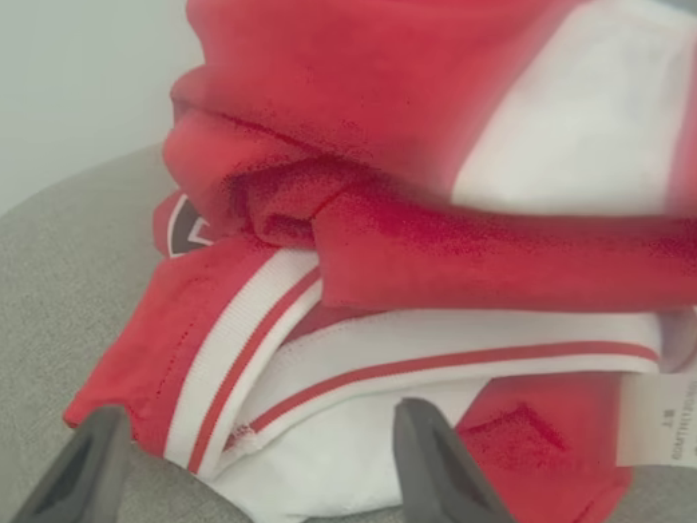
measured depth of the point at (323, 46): 6.2 inches.
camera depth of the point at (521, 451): 6.8 inches.
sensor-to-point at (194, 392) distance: 6.7 inches.
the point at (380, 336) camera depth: 6.9 inches.
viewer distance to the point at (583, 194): 5.9 inches.
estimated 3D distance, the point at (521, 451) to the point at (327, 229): 3.0 inches.
